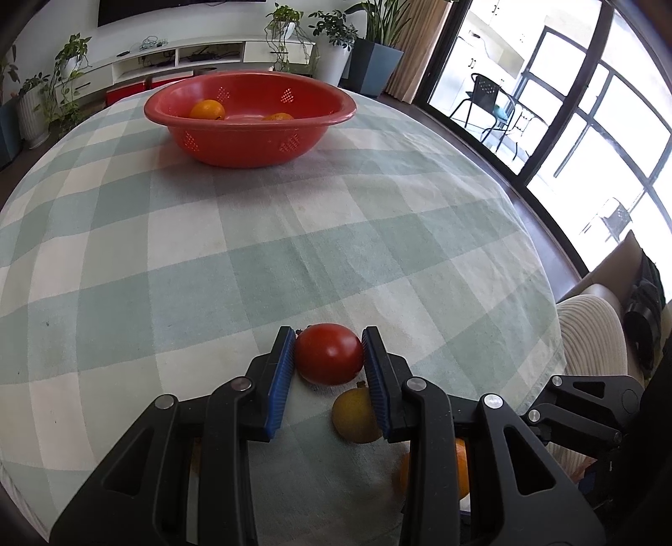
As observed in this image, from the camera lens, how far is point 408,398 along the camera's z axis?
0.235 ft

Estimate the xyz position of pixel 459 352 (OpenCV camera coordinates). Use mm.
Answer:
(85, 53, 147)

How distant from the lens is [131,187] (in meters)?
0.162

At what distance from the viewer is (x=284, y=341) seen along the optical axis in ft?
0.347

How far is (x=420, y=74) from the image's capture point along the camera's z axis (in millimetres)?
1831

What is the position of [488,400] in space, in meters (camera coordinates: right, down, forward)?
(0.052, 0.042, 0.065)

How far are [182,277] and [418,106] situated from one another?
2.887 m

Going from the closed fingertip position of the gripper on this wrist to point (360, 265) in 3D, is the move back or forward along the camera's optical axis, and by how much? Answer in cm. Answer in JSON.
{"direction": "forward", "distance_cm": 3.9}

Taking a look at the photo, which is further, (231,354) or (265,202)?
(265,202)

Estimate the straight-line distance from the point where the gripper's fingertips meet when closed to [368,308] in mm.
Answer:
35

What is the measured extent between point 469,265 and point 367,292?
4.14 inches

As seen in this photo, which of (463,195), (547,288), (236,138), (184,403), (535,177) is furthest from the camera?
(535,177)

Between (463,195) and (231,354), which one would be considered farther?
(463,195)

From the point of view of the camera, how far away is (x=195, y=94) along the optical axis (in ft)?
0.690

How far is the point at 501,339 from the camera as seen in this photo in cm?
16.0

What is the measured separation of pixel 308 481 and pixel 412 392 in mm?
68

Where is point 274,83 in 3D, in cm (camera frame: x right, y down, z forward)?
(-6.5, -22.6, 25.1)

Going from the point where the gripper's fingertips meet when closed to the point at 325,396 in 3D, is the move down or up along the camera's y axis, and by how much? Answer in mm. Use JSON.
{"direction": "down", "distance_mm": 26}

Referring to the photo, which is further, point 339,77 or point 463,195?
point 339,77

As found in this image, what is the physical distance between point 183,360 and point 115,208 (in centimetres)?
13.5

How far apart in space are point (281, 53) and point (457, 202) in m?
1.912

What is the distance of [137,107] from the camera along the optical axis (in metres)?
0.253

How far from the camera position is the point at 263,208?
18.0 centimetres

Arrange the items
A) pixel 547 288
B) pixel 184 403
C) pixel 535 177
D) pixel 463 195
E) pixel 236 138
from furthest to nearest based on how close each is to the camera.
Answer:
pixel 535 177 > pixel 463 195 > pixel 547 288 > pixel 236 138 > pixel 184 403

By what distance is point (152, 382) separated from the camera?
9.6 centimetres

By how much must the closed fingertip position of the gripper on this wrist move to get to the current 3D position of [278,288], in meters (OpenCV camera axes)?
(-0.028, -0.025, 0.015)

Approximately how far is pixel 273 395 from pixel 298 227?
0.123 m
